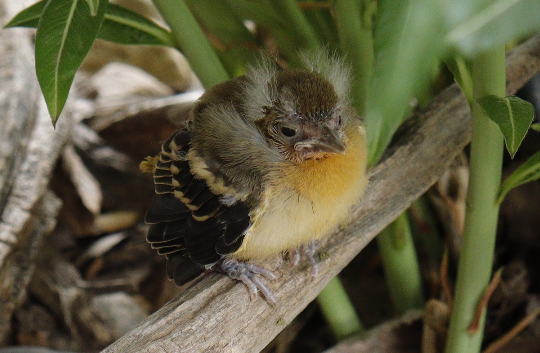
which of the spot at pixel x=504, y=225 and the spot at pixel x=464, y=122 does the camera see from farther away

The spot at pixel x=504, y=225

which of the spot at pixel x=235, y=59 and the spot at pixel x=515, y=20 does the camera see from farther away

The spot at pixel x=235, y=59

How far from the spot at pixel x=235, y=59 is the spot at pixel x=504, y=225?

Around 0.137 metres

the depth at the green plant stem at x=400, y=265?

Around 0.287 metres

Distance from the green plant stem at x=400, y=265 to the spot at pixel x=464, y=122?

Around 0.063 metres

